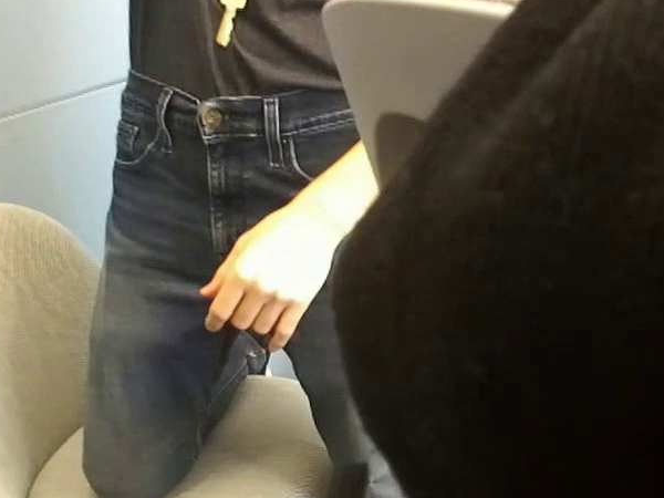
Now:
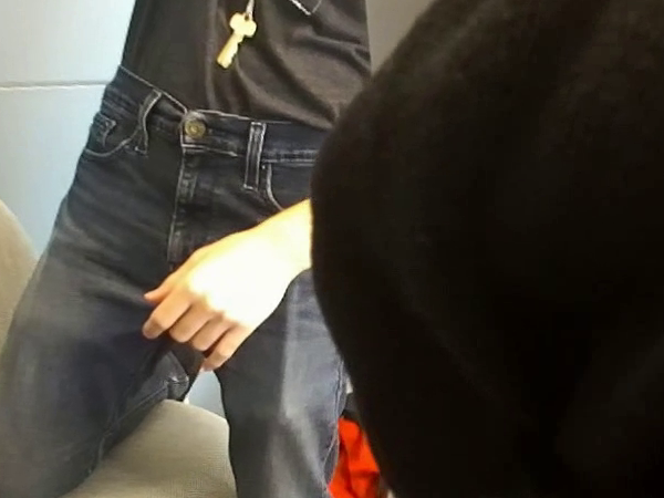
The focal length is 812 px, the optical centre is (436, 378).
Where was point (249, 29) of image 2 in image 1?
[240, 1]
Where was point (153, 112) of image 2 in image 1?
[169, 110]
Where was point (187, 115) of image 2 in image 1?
[201, 106]
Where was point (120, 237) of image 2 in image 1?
[167, 239]
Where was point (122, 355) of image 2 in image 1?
[196, 349]
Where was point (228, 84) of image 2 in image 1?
[233, 65]
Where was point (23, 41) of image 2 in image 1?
[38, 62]
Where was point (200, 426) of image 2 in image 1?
[285, 396]
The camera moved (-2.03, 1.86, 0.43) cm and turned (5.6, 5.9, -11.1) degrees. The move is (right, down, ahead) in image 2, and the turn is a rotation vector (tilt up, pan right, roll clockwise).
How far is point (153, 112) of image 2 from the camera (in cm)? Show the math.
In image 1: (169, 110)
Lens distortion: small
Corrected for the turn = (169, 110) rotated by (-5.6, -5.9, 11.1) degrees = (133, 133)
Parallax in y = 133 - 112 = 21 px
Pixels from centre = 133 - 378 = -245 px
Depth = (focal length * move down - pixels from centre * move ahead) / parallax = (812 * 1.86 - (-245) * 0.43) / 21 = (1510.32 - (-105.35)) / 21 = 1615.67 / 21 = 76.9 cm
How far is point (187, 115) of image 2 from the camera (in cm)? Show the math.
In image 1: (201, 106)
Lens distortion: small
Corrected for the turn = (201, 106) rotated by (-5.6, -5.9, 11.1) degrees = (167, 136)
Parallax in y = 136 - 115 = 21 px
Pixels from centre = 136 - 378 = -242 px
Depth = (focal length * move down - pixels from centre * move ahead) / parallax = (812 * 1.86 - (-242) * 0.43) / 21 = (1510.32 - (-104.06)) / 21 = 1614.38 / 21 = 76.9 cm
